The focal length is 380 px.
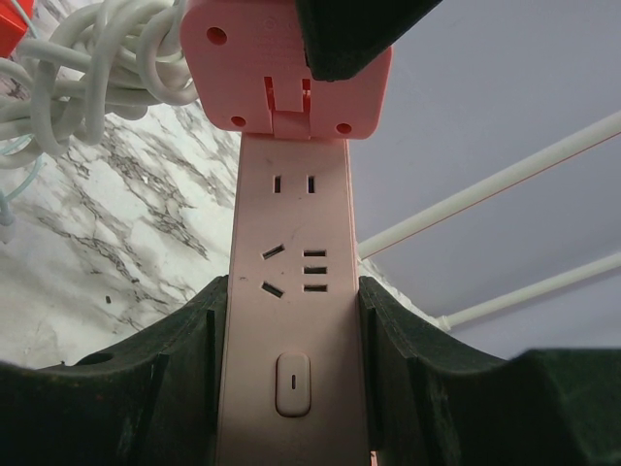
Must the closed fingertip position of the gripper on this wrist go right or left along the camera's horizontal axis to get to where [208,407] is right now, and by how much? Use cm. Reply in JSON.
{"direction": "left", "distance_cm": 2.1}

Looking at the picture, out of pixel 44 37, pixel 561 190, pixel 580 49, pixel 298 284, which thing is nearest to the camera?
pixel 298 284

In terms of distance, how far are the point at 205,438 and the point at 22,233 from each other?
0.213 meters

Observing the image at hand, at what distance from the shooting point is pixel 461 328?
0.835m

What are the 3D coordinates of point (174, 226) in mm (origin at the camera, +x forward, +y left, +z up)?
(347, 127, 8)

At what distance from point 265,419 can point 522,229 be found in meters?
0.741

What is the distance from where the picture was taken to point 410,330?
89 millimetres

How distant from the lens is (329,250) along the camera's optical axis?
0.426 feet

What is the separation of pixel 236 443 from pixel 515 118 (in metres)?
0.649

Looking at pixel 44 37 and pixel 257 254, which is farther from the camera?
pixel 44 37

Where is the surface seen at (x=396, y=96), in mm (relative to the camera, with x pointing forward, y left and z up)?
(596, -131, 217)

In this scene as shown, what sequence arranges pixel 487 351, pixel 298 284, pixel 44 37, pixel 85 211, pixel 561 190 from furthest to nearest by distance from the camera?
pixel 487 351 → pixel 561 190 → pixel 44 37 → pixel 85 211 → pixel 298 284

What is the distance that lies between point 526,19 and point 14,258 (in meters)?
0.639

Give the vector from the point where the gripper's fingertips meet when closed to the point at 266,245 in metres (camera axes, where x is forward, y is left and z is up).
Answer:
(-0.019, 0.010, 0.016)

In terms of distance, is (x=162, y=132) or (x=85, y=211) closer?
(x=85, y=211)

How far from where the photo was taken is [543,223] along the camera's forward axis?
0.709 meters

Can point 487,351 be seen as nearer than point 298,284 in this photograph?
No

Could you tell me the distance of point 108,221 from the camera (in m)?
0.290

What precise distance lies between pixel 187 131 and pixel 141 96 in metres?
0.286

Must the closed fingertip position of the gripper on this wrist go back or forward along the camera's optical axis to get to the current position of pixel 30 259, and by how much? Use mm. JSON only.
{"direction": "forward", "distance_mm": 81}

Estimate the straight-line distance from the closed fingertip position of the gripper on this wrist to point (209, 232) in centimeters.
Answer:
25.8

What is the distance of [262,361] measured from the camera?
0.377 ft

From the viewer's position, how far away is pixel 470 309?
805 millimetres

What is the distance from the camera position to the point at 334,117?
0.452 ft

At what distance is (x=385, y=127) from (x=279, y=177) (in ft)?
1.727

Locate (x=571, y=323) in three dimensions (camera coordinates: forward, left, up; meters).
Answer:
(0.695, -0.477, -0.164)

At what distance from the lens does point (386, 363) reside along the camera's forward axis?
0.275 ft
